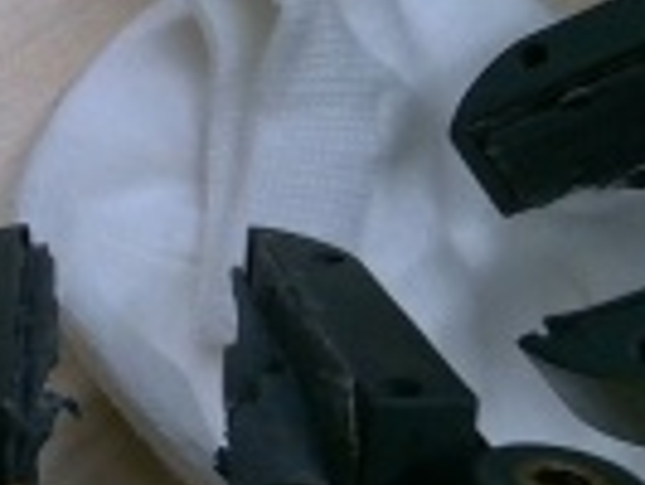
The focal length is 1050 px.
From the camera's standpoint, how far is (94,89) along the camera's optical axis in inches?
5.11

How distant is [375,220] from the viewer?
13.5 centimetres

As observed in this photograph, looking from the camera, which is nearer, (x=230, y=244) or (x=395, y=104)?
(x=230, y=244)

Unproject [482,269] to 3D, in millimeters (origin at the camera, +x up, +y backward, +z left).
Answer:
(-3, -140, -19)

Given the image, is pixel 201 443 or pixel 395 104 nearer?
pixel 201 443

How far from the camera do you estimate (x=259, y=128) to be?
0.13 meters

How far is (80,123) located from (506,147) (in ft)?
0.16

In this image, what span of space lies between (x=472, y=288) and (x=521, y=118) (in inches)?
0.95

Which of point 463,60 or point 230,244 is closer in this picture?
point 230,244

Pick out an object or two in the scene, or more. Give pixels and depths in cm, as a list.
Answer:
- sock (307, 147): 12.9 cm

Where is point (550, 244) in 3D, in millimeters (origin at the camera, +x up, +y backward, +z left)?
(0, -147, -28)

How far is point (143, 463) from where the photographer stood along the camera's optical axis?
0.11 metres

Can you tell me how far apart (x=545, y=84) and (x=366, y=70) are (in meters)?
0.02

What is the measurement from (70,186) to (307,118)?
0.03 m

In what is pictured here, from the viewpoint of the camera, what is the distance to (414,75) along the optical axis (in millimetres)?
153

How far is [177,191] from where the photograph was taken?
125 millimetres

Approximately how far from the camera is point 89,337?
10.5 cm

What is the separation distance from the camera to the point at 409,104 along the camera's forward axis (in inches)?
5.78
